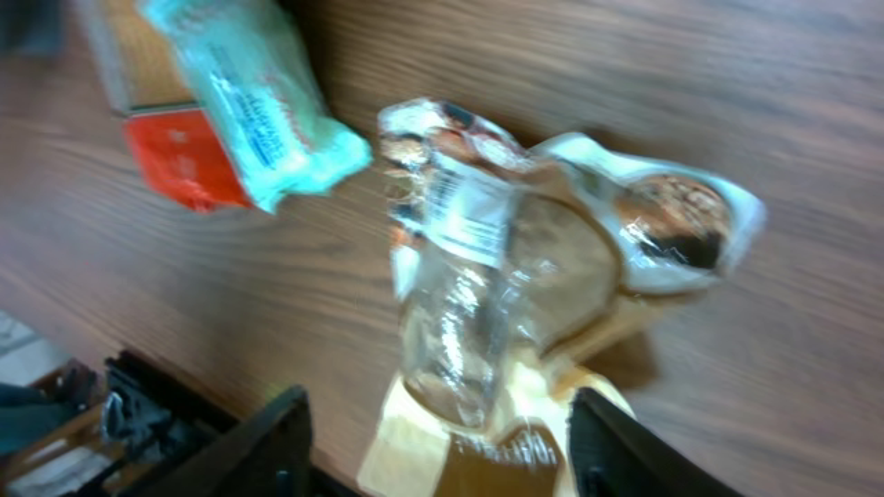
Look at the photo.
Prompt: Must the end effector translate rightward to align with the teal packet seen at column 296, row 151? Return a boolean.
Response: false

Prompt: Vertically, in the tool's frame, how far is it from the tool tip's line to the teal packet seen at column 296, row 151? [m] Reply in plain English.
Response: Go 0.023 metres up.

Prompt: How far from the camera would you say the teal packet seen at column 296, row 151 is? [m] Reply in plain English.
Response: It's roughly 0.220 metres from the lens.

